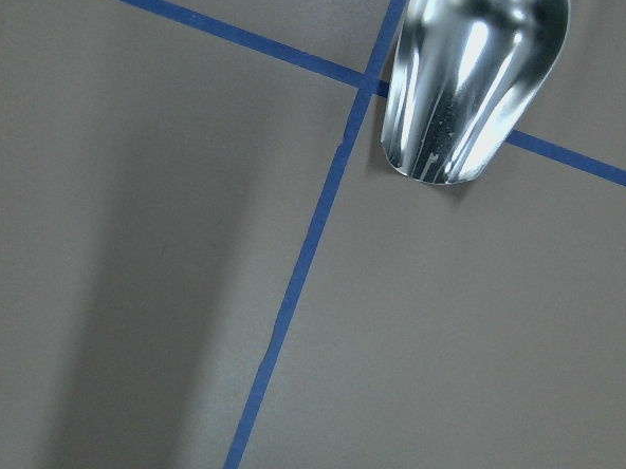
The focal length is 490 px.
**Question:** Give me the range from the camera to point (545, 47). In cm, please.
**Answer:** 30.4cm.

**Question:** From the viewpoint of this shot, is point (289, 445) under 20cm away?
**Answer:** No.

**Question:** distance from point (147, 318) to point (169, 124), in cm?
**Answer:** 13.5cm.

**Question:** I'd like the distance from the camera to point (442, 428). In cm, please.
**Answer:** 35.5cm.

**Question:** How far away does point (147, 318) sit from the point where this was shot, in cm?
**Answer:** 34.1cm.

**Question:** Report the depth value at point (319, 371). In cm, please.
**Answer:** 34.8cm.

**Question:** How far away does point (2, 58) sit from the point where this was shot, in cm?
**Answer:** 32.1cm.

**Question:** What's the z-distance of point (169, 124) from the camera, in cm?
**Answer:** 32.8cm.

